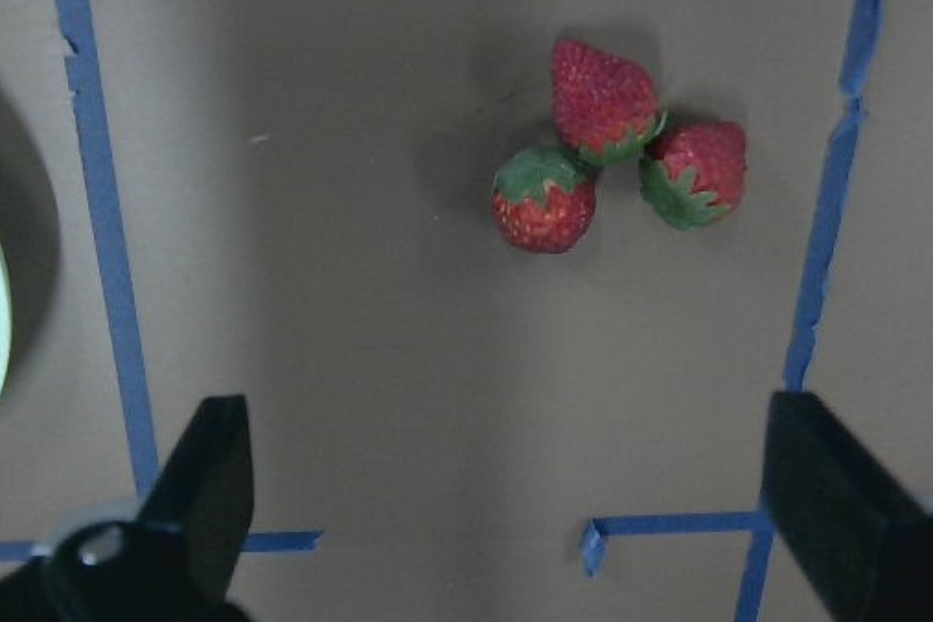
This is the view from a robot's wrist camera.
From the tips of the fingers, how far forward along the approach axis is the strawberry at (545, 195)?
Close to 4.0 in.
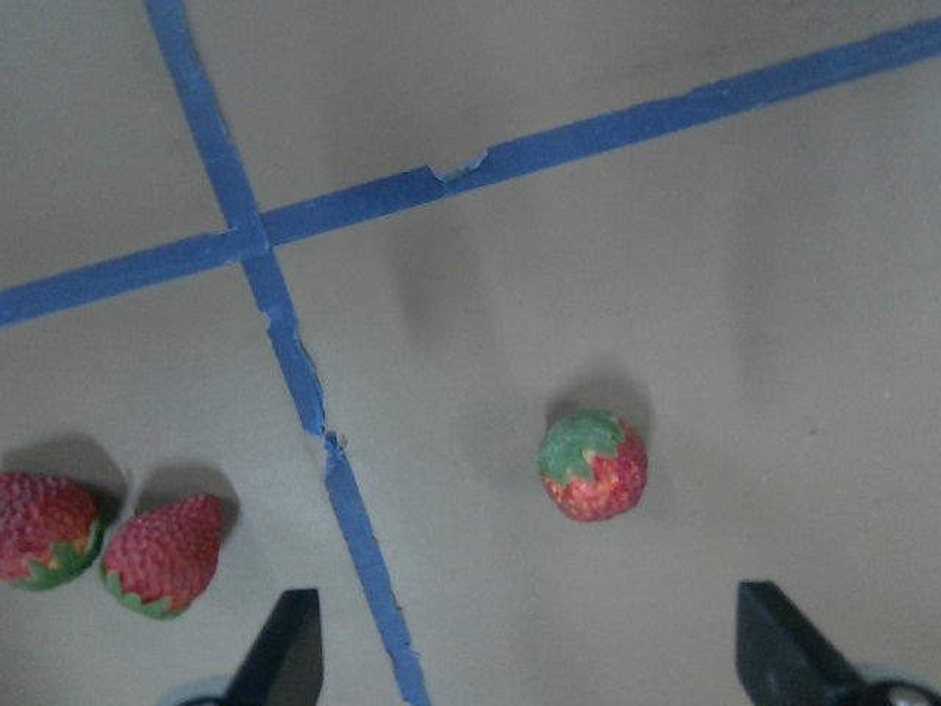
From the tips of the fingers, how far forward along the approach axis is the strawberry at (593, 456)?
Close to 1.3 in.
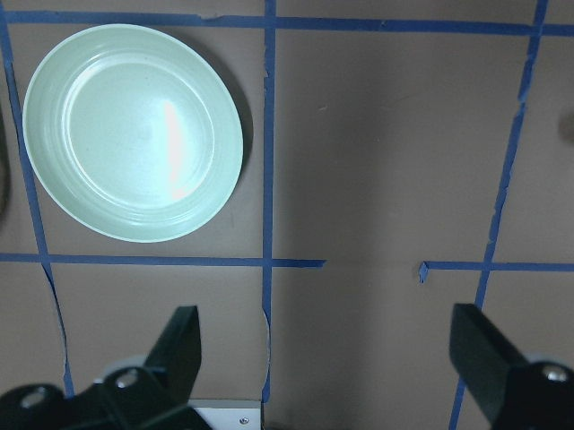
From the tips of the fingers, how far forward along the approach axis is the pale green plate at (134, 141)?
Close to 10.1 in.
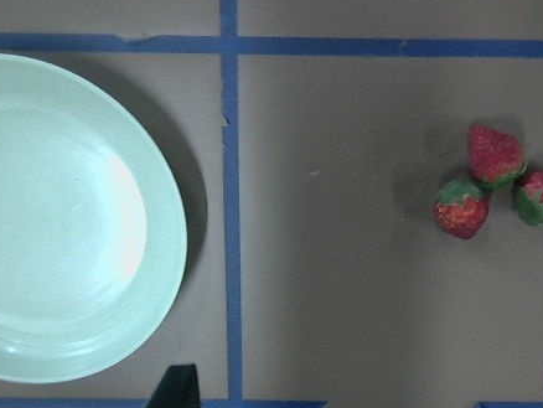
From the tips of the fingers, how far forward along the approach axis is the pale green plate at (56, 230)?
Close to 7.9 in.
